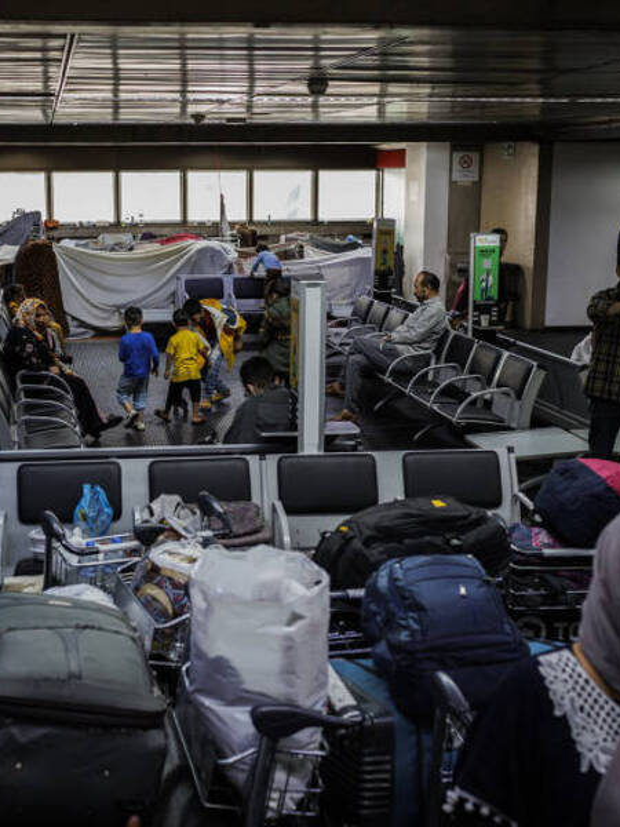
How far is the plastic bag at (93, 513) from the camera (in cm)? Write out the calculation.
Endpoints: (92, 483), (92, 537)
Actual size ≈ 25.2 cm
Size in the image = 537 − 483 = 54 px
Focal length ≈ 1220 px
Depth = focal length × actual size ÷ size in the image = 1220 × 25.2 ÷ 54 = 569.3 cm
